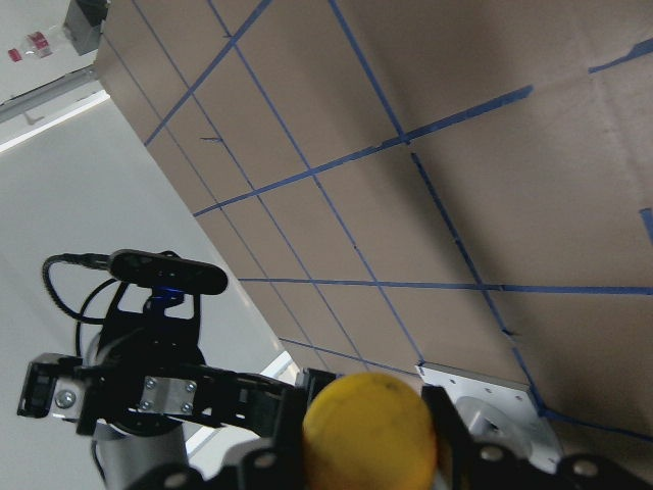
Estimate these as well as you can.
Which is the far one, pixel (472, 180) or pixel (97, 428)? -> Pixel (472, 180)
How far away from the viewer does pixel (404, 349) sit? -> 95.8cm
which one is more distant pixel (603, 410) or pixel (573, 136) -> Pixel (603, 410)
Pixel (603, 410) from pixel (407, 30), distance? -> 56.0cm
How far apart are pixel (404, 349) and pixel (633, 221) in real space, point to point? -> 57.2cm
Please report the distance between the lens and pixel (407, 30). -> 50.8cm
